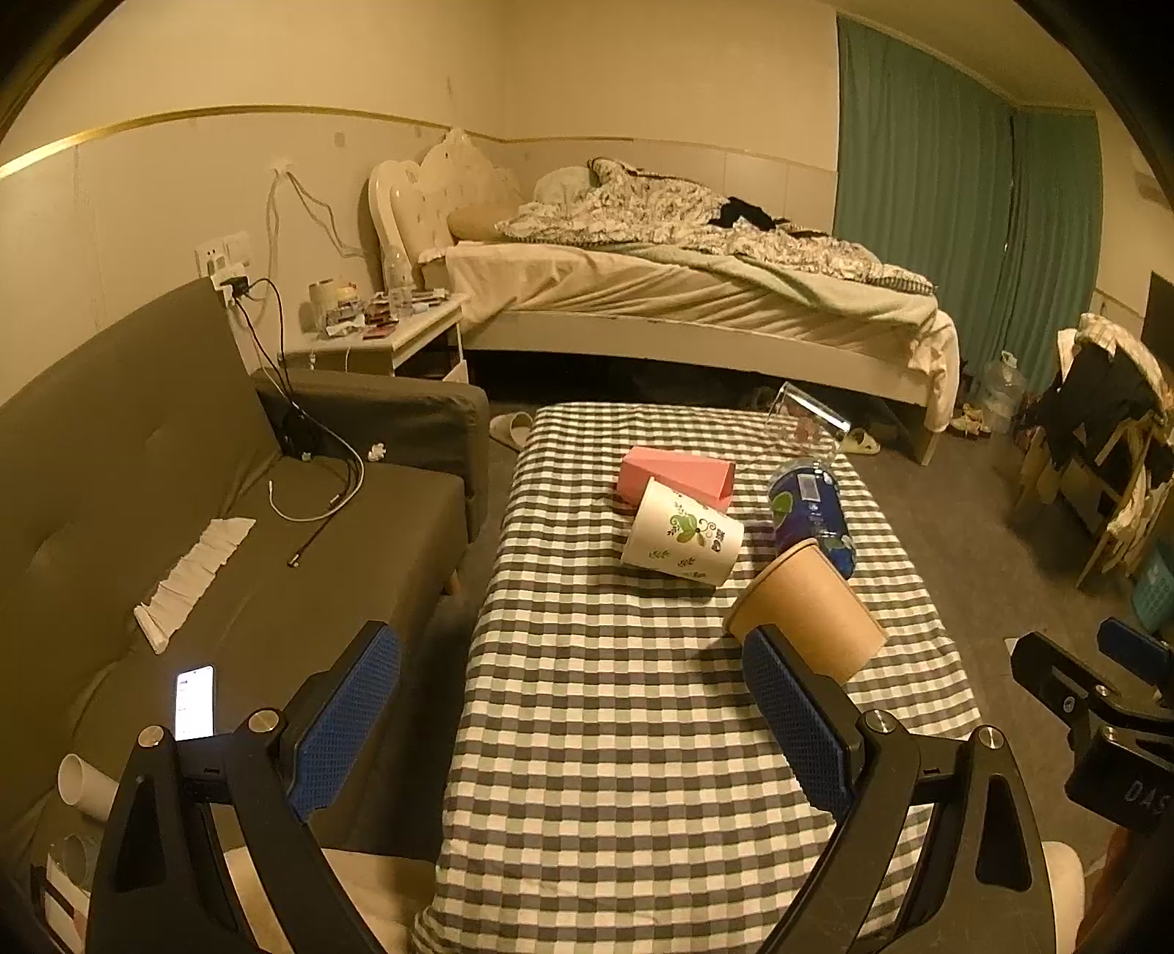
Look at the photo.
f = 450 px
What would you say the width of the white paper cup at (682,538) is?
The white paper cup at (682,538): about 5.7 cm.
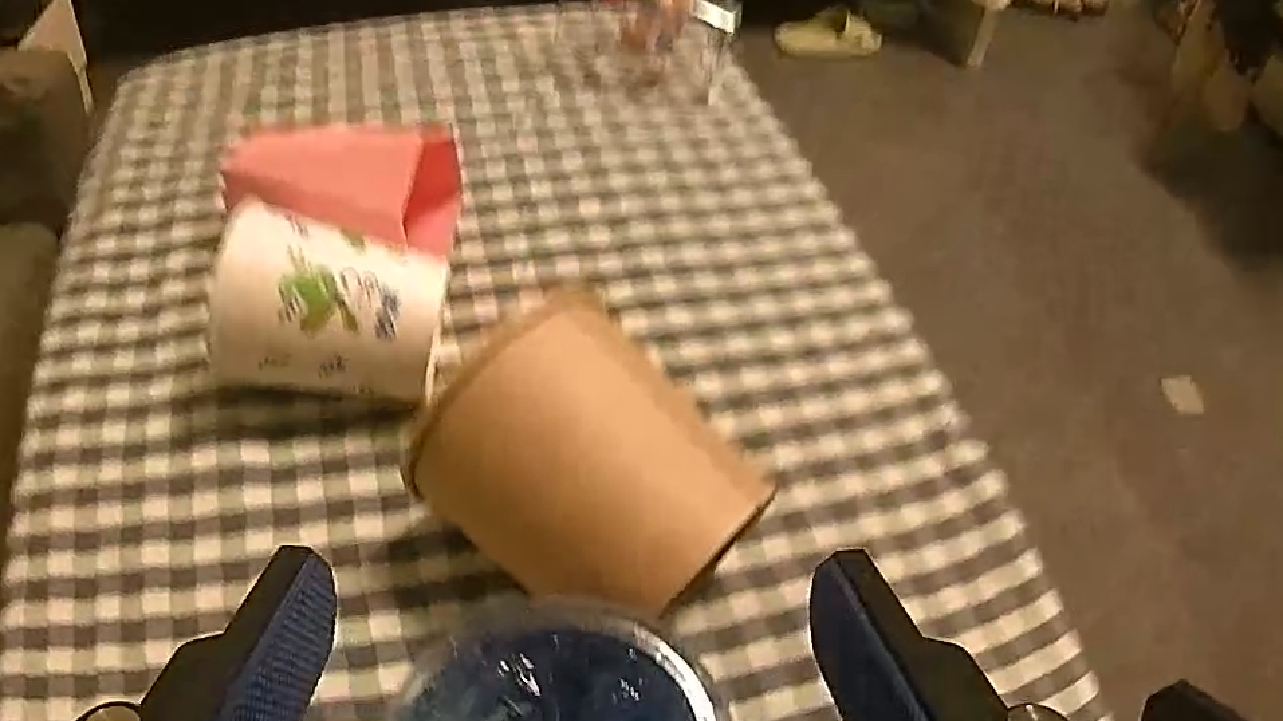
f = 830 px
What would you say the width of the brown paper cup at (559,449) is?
The brown paper cup at (559,449): about 8.8 cm.
